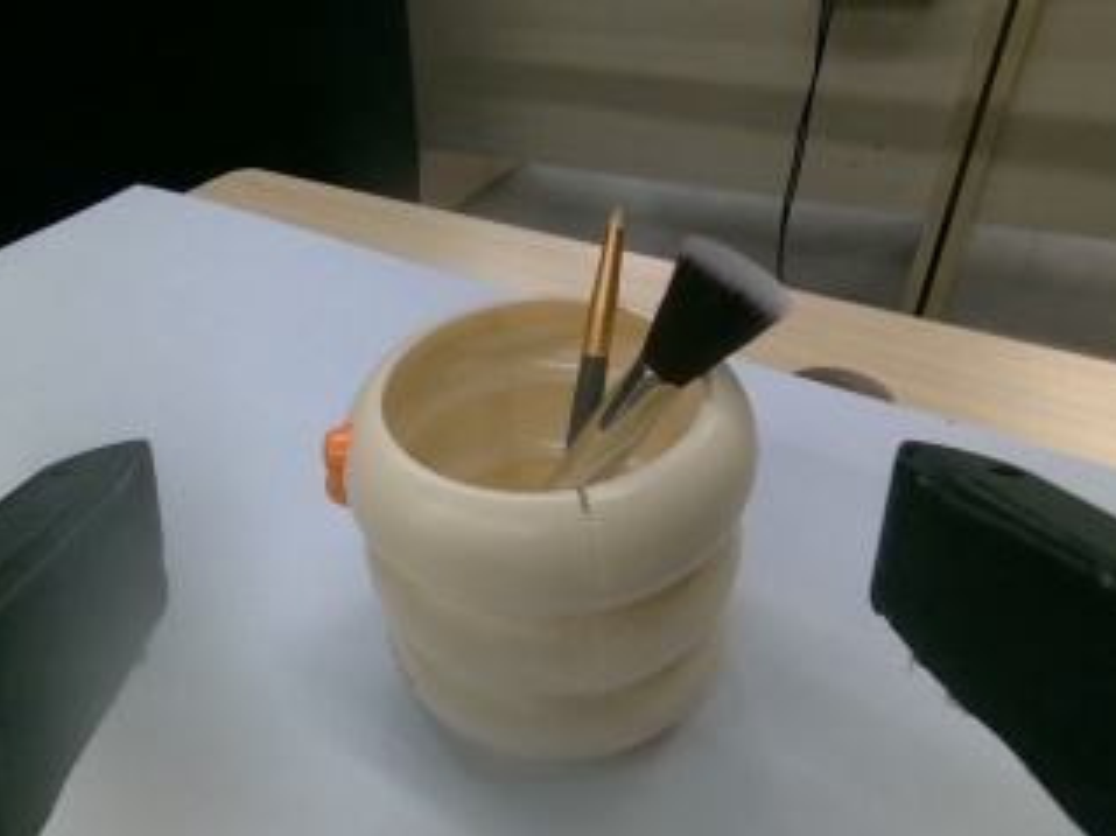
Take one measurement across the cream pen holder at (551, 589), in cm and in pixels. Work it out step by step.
True span ≈ 12.4 cm
Edges: (491, 747), (569, 302)
Span in pixels = √((569 − 491)² + (747 − 302)²) = 452 px
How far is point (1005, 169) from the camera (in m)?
1.166
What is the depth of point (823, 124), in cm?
126.6
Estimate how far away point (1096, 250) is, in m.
1.348
